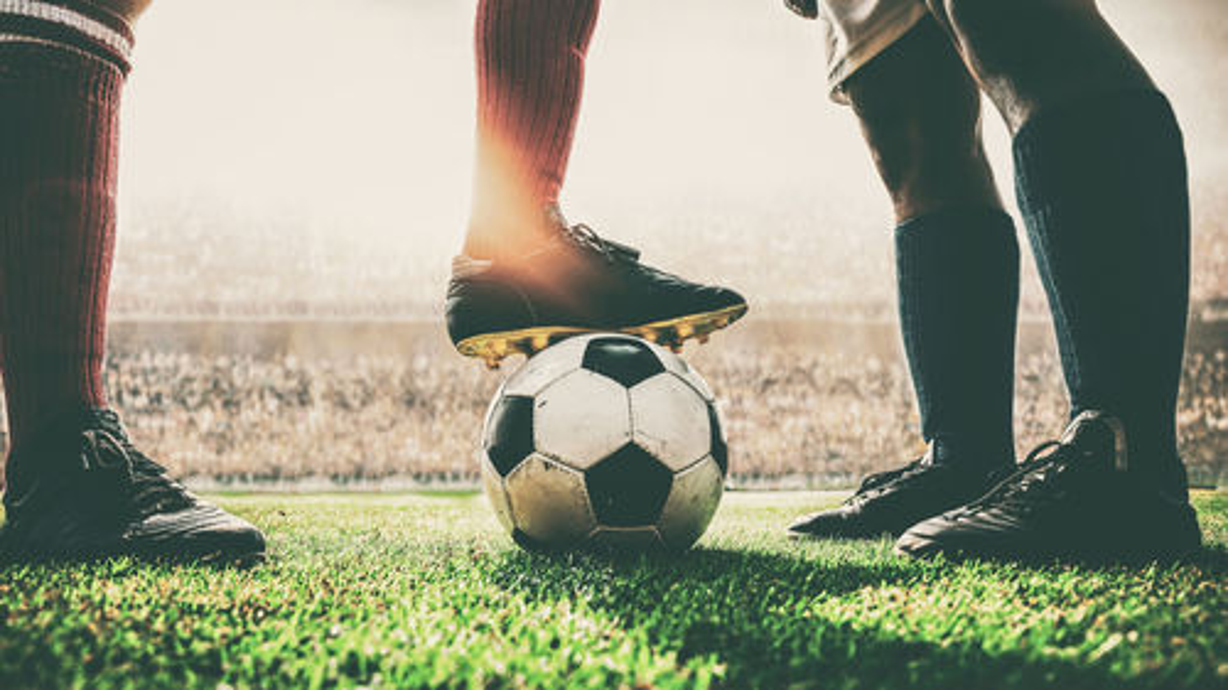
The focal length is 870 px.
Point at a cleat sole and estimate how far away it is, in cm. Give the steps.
Location: (556, 335)
Opposite edges: (458, 349), (745, 313)
Apparent size = √((745 - 458)² + (349 - 313)²) = 289 px
Actual size ≈ 30.3 cm
Depth = focal length · actual size / apparent size = 870 · 30.3 / 289 = 91.2 cm
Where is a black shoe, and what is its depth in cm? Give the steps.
Location: (1067, 509)
Opposite edges: (900, 538), (1185, 502)
Apparent size = √((1185 - 900)² + (538 - 502)²) = 287 px
Actual size ≈ 23.0 cm
Depth = focal length · actual size / apparent size = 870 · 23.0 / 287 = 69.7 cm
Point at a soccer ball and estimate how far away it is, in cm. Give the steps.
Location: (605, 448)
Opposite edges: (482, 445), (725, 450)
Apparent size = √((725 - 482)² + (450 - 445)²) = 243 px
Actual size ≈ 21.8 cm
Depth = focal length · actual size / apparent size = 870 · 21.8 / 243 = 78.0 cm
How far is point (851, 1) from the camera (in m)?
1.001
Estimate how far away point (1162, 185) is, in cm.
68.9
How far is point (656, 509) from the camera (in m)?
0.769
